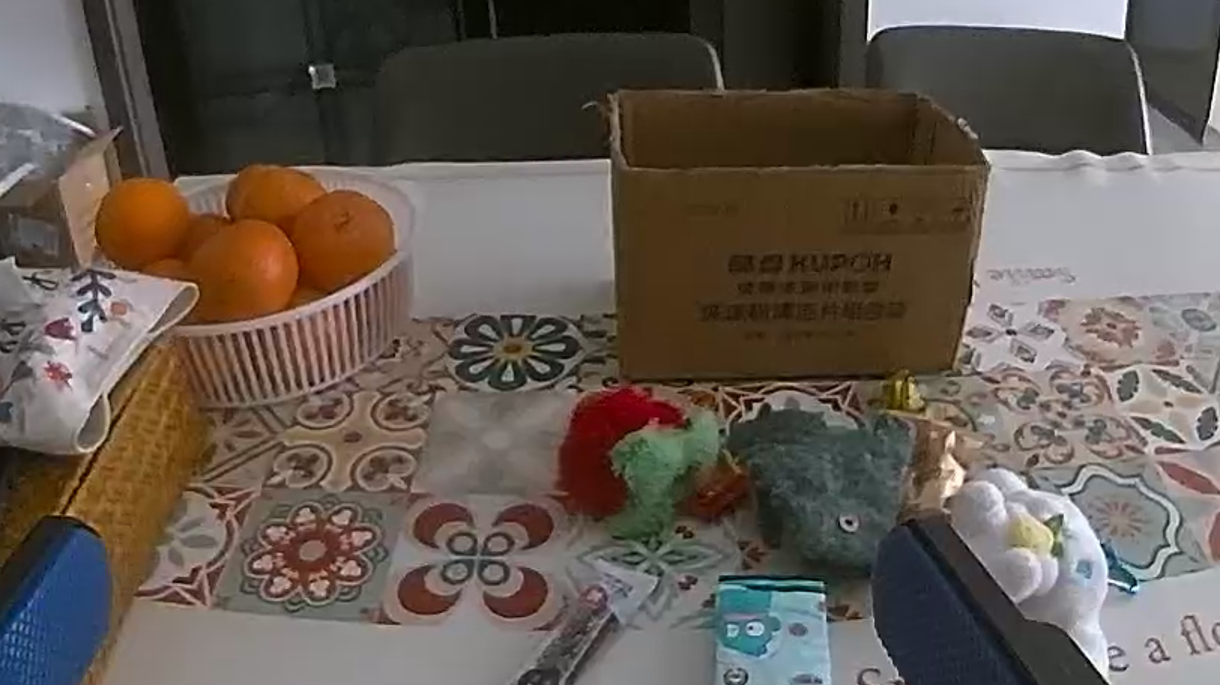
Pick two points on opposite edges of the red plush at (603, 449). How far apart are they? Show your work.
Physical span: about 7.2 cm
Endpoints: (567, 501), (645, 393)
Span in pixels = sqrt((645 - 567)^2 + (501 - 393)^2) = 133 px
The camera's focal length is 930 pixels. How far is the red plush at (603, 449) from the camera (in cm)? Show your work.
Depth = focal length * physical span / span in pixels = 930 * 7.2 / 133 = 50.3 cm
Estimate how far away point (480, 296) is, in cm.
71.9
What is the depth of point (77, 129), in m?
1.813
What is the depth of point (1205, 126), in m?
2.628
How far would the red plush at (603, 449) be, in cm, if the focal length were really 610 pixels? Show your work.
Depth = focal length * physical span / span in pixels = 610 * 7.2 / 133 = 33.0 cm
